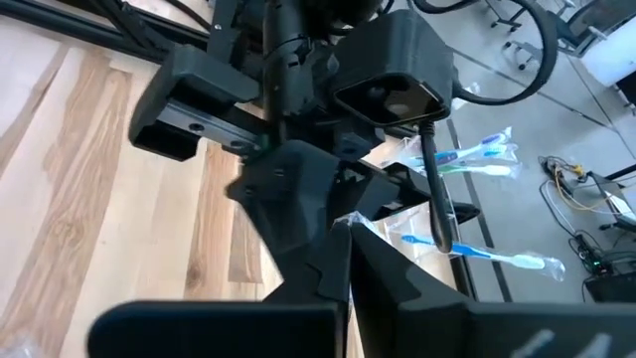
Of the spot at pixel column 505, row 223 and the spot at pixel column 429, row 294, the one nearer the lens is the spot at pixel column 429, row 294.
The spot at pixel column 108, row 233 appears at a camera distance of 32.1 cm.
In camera coordinates, the spot at pixel column 146, row 250 has a depth of 33.0 cm.
The photo places the spot at pixel column 170, row 139 at a depth of 16.0 cm.
Seen from the camera, the spot at pixel column 612, row 215 lies at a depth of 311.7 cm.
The camera's distance to the spot at pixel column 520, row 234 comes out to 233.2 cm.
